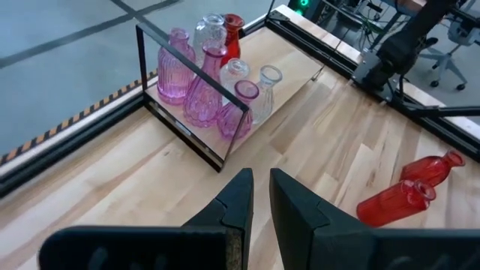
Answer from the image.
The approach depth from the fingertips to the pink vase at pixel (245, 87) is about ten inches.
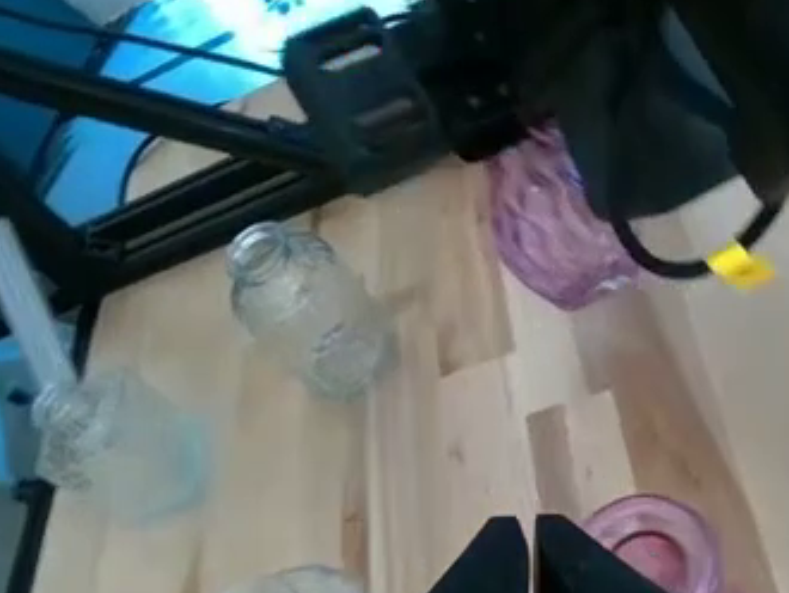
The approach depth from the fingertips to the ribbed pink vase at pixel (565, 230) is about nine inches.
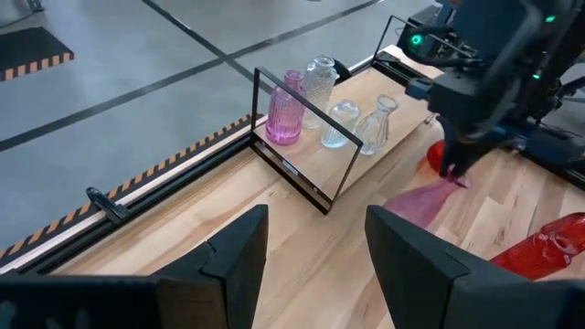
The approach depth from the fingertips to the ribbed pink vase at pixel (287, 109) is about fifteen inches.
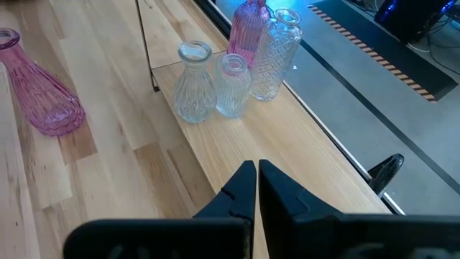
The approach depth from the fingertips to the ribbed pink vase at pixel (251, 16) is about eleven inches.
